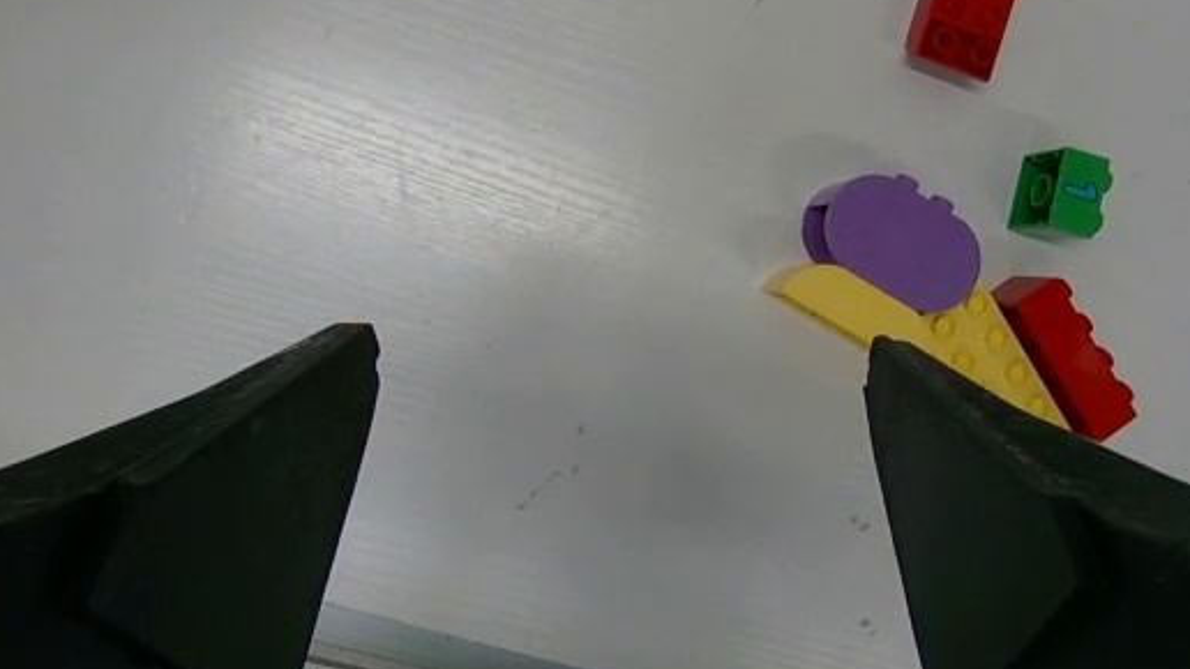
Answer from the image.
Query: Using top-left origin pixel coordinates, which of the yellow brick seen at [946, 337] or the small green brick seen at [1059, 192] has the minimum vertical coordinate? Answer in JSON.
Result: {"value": "the small green brick"}
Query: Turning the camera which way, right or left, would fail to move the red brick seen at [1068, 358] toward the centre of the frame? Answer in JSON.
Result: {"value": "left"}
